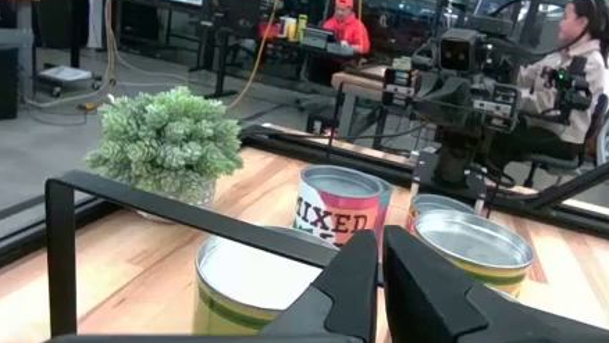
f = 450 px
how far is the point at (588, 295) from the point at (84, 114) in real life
4119 mm
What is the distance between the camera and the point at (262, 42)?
4042 mm
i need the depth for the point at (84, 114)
3935 mm
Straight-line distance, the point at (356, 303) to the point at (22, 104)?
4419 mm
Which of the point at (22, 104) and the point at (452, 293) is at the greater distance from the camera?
the point at (22, 104)
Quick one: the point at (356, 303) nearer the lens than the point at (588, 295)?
yep
